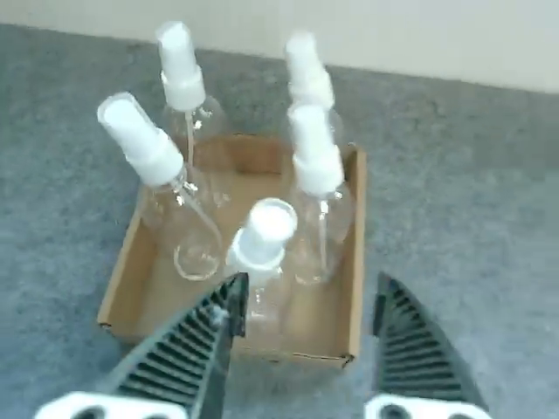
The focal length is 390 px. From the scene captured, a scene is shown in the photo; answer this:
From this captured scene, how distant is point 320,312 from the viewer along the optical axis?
270mm

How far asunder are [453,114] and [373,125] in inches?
3.01

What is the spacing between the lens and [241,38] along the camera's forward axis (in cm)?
39.1

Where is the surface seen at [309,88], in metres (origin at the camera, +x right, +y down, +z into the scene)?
(0.010, -0.063, 0.205)

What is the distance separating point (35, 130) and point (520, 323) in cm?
41.7

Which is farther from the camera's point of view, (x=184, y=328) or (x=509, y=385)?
(x=509, y=385)

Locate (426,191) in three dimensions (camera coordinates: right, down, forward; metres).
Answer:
(0.112, -0.015, 0.322)

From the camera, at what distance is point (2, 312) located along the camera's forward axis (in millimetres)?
270

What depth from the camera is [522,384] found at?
0.248 m

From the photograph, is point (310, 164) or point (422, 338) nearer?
point (422, 338)

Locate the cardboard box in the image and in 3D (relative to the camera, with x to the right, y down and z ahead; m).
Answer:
(120,297), at (-0.103, 0.053, 0.241)

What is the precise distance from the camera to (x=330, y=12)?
1.172 feet

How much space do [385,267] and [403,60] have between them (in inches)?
8.39

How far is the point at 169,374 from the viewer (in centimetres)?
8.4

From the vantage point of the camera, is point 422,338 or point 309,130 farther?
point 309,130

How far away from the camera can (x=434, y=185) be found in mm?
325

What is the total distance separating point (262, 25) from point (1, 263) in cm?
29.7

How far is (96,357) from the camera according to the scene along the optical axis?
0.256 m
